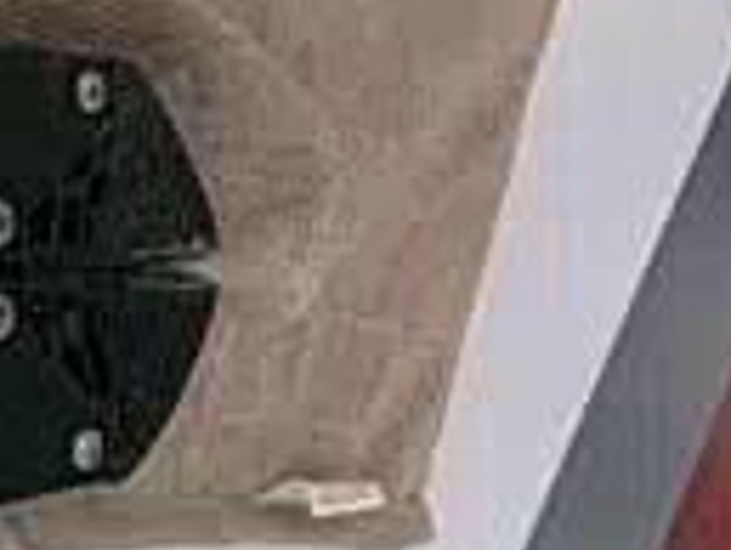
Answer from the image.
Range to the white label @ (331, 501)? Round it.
around 37 cm
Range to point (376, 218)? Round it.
around 36 cm
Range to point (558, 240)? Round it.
around 43 cm
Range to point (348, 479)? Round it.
around 37 cm
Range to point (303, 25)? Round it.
around 33 cm
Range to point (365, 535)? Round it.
around 38 cm
